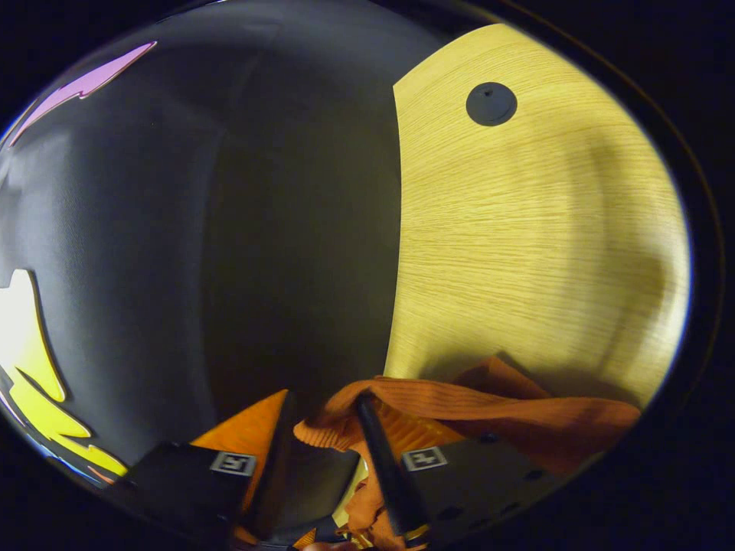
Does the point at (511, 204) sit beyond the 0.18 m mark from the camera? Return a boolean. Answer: False
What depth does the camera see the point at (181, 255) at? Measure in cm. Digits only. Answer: 15.5
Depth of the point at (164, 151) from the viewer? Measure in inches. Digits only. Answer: 5.3
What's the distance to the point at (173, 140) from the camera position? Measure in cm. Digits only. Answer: 13.9
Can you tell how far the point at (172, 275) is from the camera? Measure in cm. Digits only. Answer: 15.1
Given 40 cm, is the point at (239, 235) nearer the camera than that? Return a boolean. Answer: True
